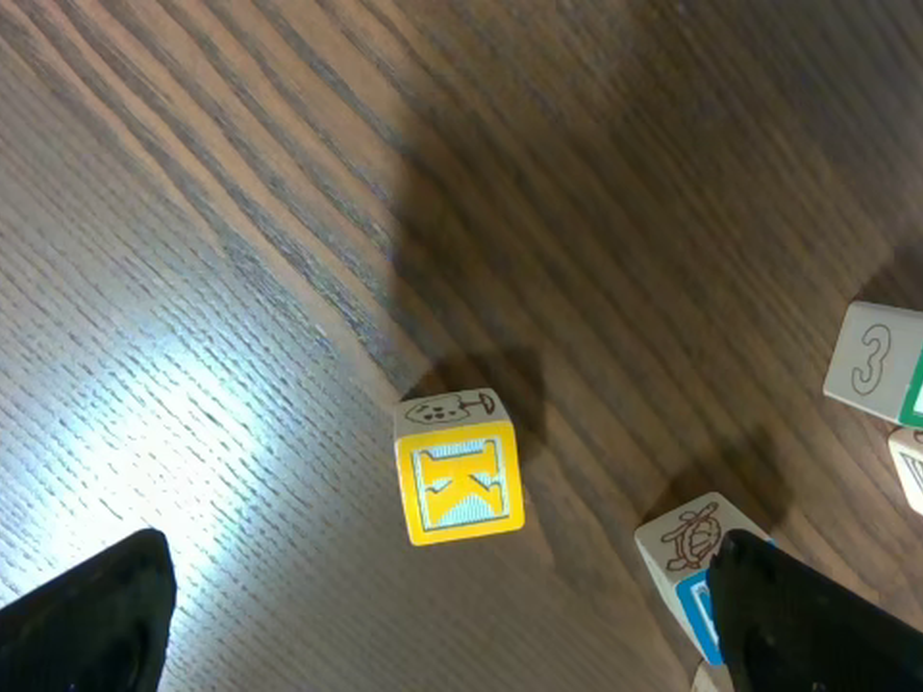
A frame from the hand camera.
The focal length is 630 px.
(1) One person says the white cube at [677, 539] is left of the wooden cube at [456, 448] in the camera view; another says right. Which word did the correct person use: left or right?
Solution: right
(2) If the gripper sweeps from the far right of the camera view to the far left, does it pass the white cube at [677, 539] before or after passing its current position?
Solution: before
